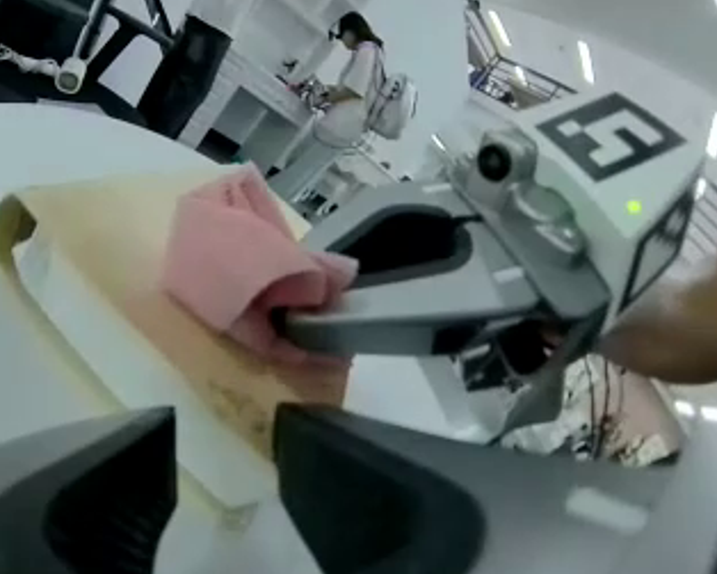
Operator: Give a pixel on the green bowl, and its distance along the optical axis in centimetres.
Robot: I can't answer that: there isn't a green bowl in the photo.
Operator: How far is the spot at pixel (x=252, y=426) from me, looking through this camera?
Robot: It's 11.6 cm away.
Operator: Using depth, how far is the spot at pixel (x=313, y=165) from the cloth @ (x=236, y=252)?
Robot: Around 240.9 cm, point to point.
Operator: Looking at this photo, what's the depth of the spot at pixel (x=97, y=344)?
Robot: That's 10.6 cm.
